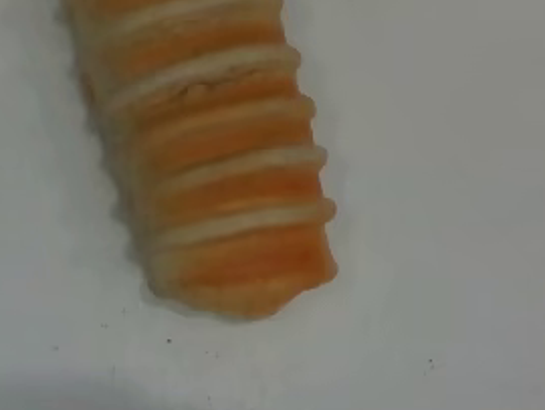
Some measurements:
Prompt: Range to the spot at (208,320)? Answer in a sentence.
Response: The depth of the spot at (208,320) is 360 millimeters.

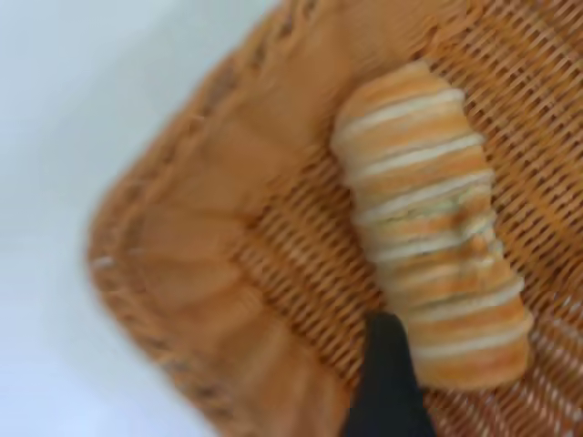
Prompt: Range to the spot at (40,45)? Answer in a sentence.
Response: The depth of the spot at (40,45) is 269 millimeters.

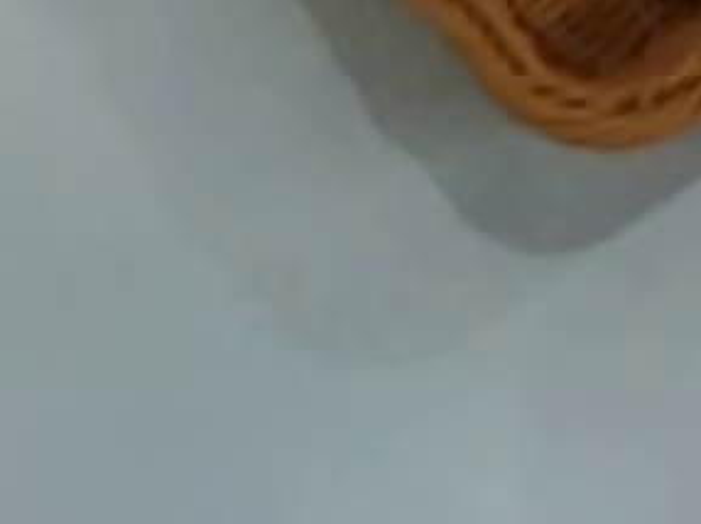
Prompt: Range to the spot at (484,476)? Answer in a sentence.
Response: The depth of the spot at (484,476) is 410 millimeters.

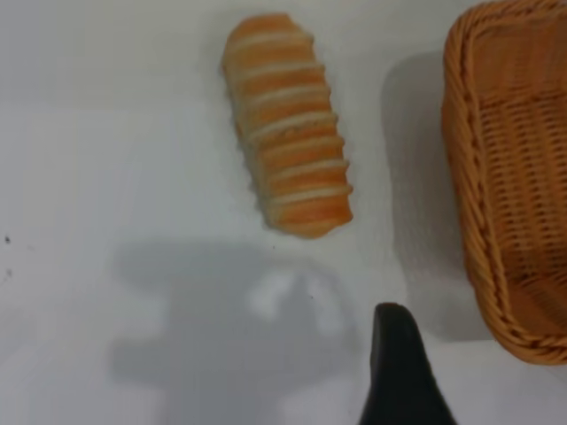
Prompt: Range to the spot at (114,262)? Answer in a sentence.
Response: The depth of the spot at (114,262) is 323 millimeters.

